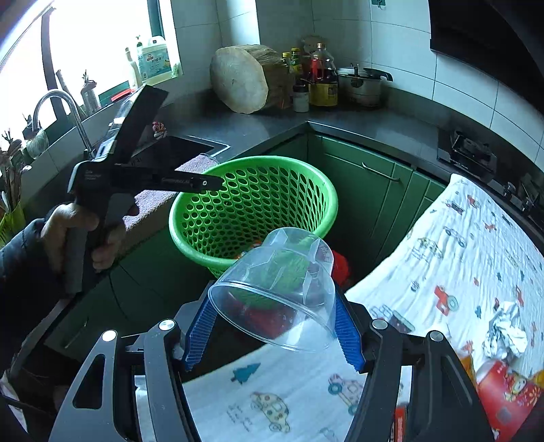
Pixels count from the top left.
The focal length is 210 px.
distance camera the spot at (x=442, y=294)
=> I'd estimate 19 centimetres.
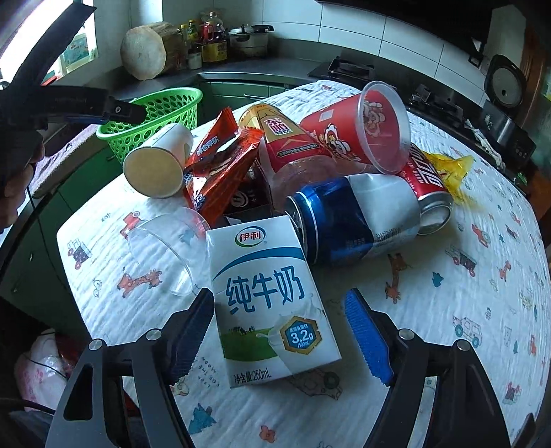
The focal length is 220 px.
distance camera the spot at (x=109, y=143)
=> I'd estimate 35 centimetres.
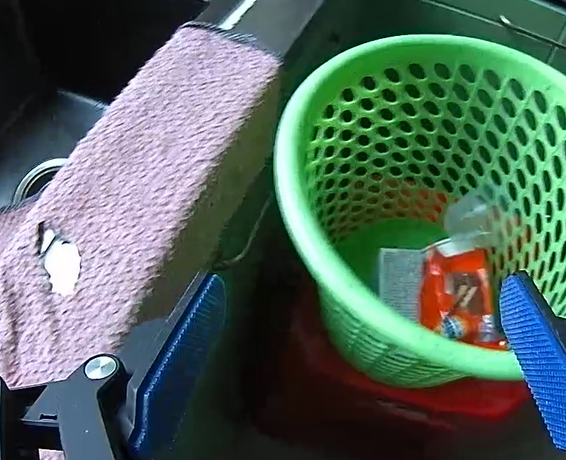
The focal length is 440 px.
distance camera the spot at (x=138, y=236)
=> I'd estimate 25 centimetres.
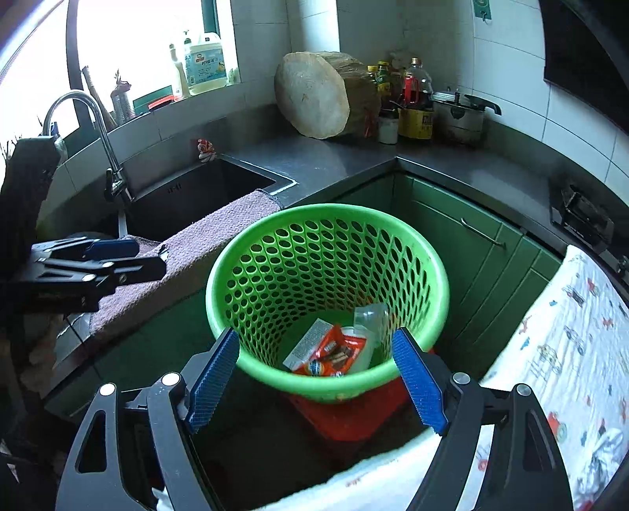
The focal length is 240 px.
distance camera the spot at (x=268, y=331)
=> I'd estimate 39 centimetres.
